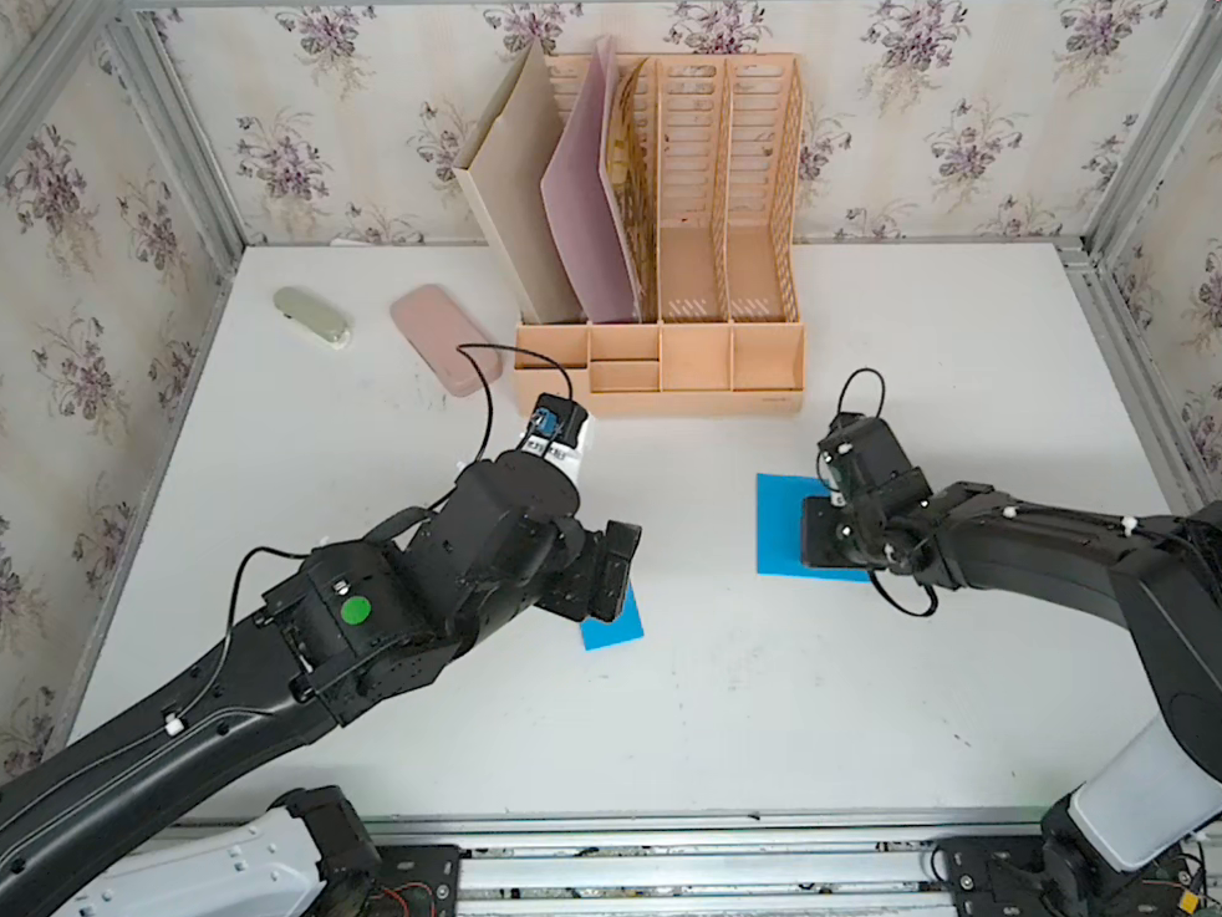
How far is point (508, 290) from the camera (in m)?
1.013
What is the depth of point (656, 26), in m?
1.051
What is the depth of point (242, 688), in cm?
44.7
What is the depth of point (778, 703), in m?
0.852
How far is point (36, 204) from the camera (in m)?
0.873
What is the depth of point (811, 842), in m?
0.783
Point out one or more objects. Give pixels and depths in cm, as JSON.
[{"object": "aluminium mounting rail", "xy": [699, 887], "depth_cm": 76.5}]
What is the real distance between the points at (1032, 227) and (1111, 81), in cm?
23.7
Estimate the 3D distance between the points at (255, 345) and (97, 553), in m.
0.289
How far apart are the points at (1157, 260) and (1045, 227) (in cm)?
14.9
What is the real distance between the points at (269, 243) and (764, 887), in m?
0.987
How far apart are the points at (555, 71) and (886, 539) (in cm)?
67.0
